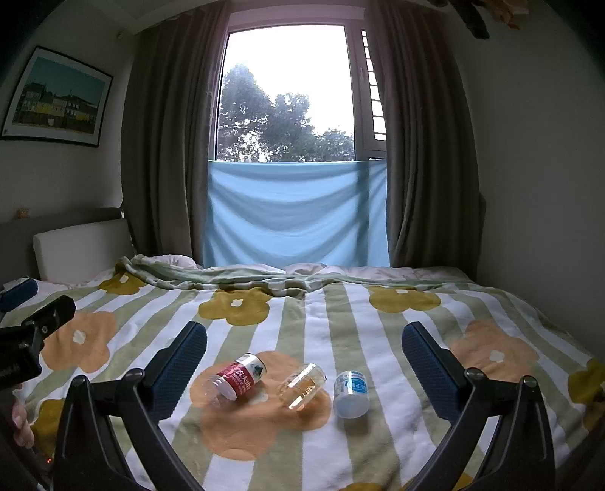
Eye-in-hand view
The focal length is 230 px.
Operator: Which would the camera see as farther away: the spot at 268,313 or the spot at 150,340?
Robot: the spot at 268,313
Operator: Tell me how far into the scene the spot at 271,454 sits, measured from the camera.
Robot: 10.0in
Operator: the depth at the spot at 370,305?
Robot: 26.5in
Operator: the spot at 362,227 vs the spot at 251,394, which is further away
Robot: the spot at 362,227
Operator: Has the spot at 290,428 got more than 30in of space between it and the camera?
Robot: no
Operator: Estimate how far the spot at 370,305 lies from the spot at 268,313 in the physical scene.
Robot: 12.2in
